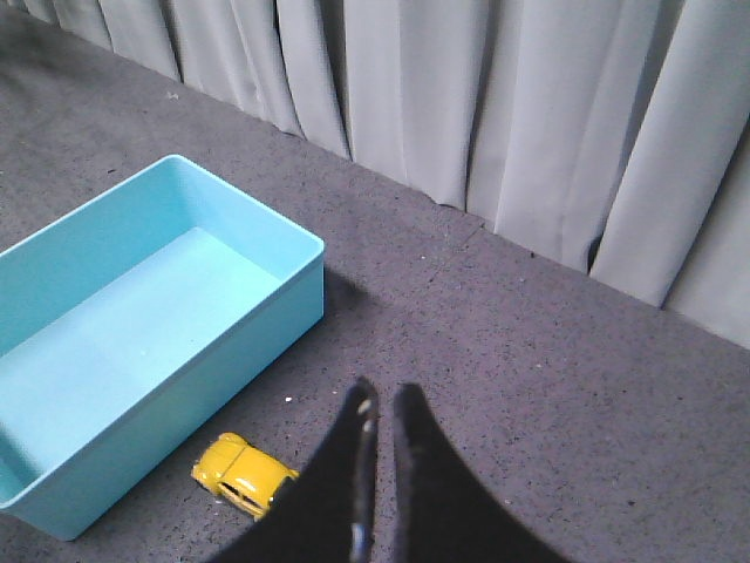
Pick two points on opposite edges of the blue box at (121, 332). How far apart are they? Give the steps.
True size ≈ 24.6 cm
Edges: (35, 235), (202, 422)
Size in pixels = sqrt((202 - 35)^2 + (422 - 235)^2) = 251 px
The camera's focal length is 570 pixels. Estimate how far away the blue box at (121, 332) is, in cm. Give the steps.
Distance = focal length * true size / size in pixels = 570 * 24.6 / 251 = 55.9 cm
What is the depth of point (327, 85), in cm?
69.0
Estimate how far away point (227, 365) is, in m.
0.498
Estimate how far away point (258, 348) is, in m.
0.524
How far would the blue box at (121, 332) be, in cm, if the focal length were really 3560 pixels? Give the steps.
Distance = focal length * true size / size in pixels = 3560 * 24.6 / 251 = 348.9 cm
